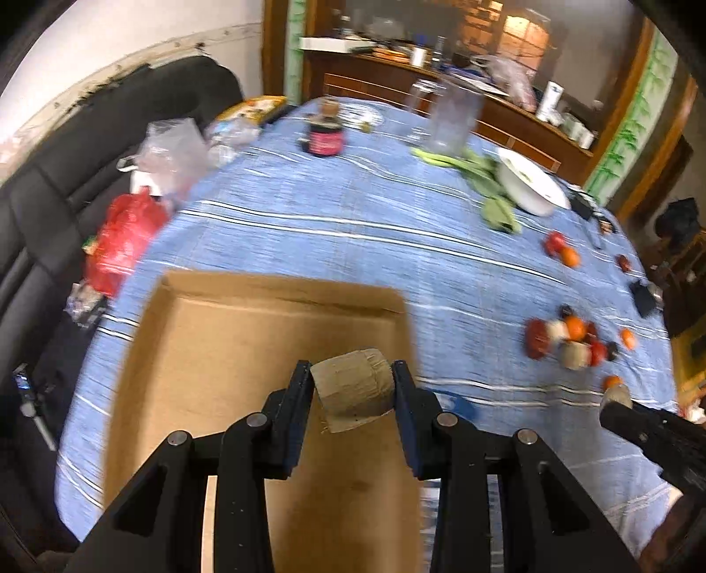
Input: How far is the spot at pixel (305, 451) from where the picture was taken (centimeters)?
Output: Approx. 16.1 cm
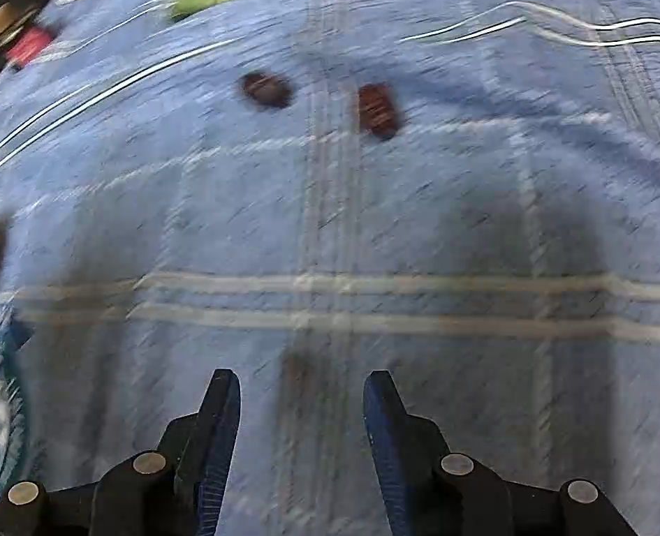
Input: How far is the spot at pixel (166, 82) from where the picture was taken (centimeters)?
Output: Approx. 22.7 cm
